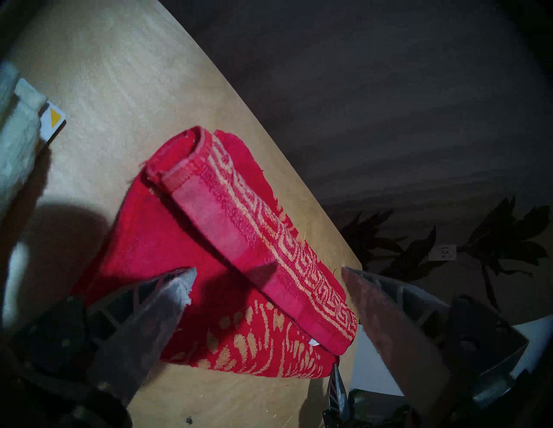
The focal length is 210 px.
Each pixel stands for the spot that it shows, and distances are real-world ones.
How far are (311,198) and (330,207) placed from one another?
939mm

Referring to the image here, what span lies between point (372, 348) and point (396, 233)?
81.4 cm

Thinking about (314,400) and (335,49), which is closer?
(314,400)

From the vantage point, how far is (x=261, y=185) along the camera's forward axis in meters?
0.20

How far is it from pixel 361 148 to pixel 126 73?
2.868ft

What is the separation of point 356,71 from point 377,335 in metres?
0.75

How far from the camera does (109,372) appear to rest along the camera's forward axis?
0.05 metres

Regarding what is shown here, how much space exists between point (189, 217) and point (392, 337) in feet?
0.39

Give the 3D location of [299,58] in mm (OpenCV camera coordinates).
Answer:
(85, -491, 618)

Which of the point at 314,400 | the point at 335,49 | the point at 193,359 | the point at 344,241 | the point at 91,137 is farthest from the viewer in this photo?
the point at 335,49

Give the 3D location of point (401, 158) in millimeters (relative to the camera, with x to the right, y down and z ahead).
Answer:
(533, -227, 822)

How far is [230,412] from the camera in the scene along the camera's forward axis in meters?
0.16

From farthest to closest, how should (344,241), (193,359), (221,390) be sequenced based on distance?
(344,241)
(221,390)
(193,359)

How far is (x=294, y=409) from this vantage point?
238 mm

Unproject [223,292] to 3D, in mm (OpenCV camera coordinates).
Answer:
(-37, 59, 152)

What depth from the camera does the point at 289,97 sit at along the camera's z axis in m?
0.74

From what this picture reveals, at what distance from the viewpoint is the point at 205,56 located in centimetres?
18.1

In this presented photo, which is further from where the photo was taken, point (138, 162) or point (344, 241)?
point (344, 241)

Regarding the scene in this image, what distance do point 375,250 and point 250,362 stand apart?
3.425ft

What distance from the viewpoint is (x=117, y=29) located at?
0.364 ft

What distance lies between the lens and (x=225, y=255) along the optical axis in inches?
5.79

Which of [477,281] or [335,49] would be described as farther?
[477,281]

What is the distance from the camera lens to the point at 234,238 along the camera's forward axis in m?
0.15
